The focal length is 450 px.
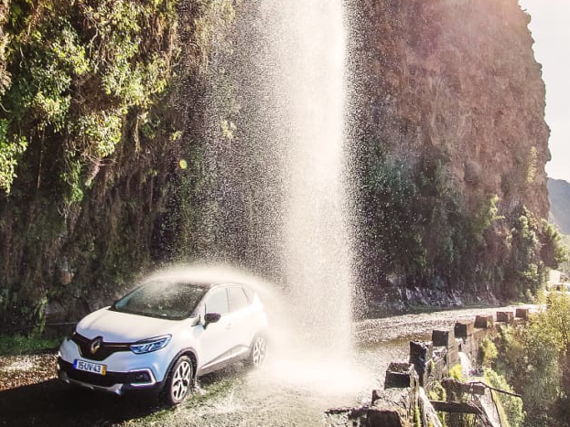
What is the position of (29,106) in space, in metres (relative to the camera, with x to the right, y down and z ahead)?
(-4.42, -1.85, 7.83)

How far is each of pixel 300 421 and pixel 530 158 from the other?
50.4 m

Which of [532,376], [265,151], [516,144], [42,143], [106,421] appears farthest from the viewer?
[516,144]

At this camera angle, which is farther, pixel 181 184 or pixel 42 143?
pixel 181 184

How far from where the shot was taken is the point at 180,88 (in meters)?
12.6

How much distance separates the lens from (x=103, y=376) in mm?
5583

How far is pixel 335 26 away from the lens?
27.1m

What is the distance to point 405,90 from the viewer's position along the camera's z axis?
32.1 m

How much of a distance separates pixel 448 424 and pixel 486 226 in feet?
94.0

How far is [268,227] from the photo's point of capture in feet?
60.3

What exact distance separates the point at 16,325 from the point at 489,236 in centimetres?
3530

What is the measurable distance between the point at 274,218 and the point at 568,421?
42.8 feet

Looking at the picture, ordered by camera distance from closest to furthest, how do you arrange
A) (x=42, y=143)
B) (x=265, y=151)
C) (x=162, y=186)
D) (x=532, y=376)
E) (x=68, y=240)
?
(x=42, y=143) → (x=68, y=240) → (x=162, y=186) → (x=532, y=376) → (x=265, y=151)

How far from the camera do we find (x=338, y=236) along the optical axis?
24581 mm

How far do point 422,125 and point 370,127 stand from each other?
6221mm

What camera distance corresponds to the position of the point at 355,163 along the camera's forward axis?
85.1ft

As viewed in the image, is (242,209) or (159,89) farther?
(242,209)

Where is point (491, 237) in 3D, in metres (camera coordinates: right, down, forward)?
(17.11, 1.98, 36.65)

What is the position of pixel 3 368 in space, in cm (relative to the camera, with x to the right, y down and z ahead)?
(-477, 262, 755)

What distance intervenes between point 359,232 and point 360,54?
1263 cm

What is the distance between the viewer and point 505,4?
48038 millimetres

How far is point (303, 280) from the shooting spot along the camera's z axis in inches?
771

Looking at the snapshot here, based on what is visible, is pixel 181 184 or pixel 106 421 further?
pixel 181 184
